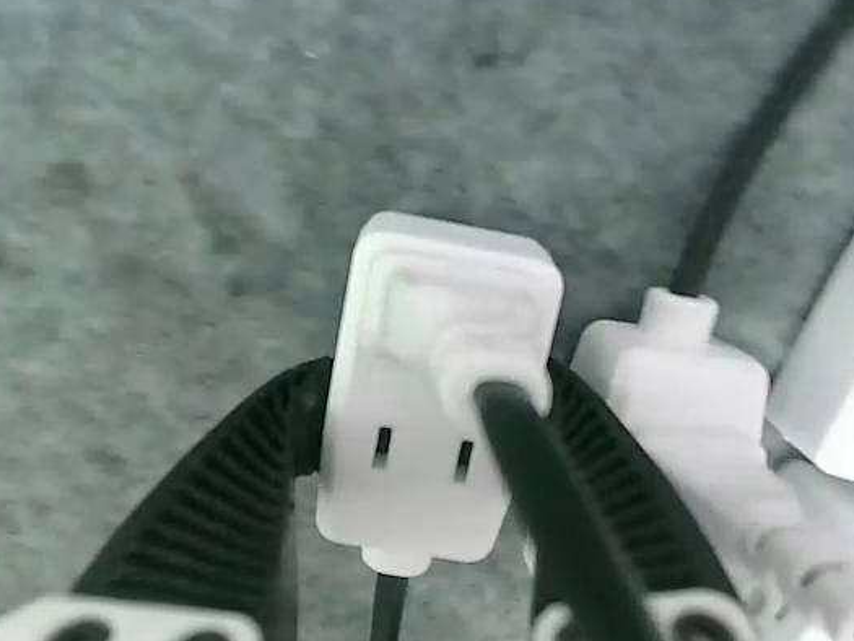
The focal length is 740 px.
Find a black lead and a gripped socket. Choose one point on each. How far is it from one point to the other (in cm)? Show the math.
Black lead: pixel (539, 511), depth ~ 6.8 cm
Gripped socket: pixel (425, 290), depth ~ 10.6 cm
Gap across the image ~ 2.2 cm
Depth gap = 10.6 - 6.8 = 3.8 cm
Distance = sqrt(gap across the image**2 + depth gap**2) = sqrt(2.2**2 + 3.8**2) = 4.4 cm
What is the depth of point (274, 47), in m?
0.115
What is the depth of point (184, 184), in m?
0.120
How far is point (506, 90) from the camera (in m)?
0.118
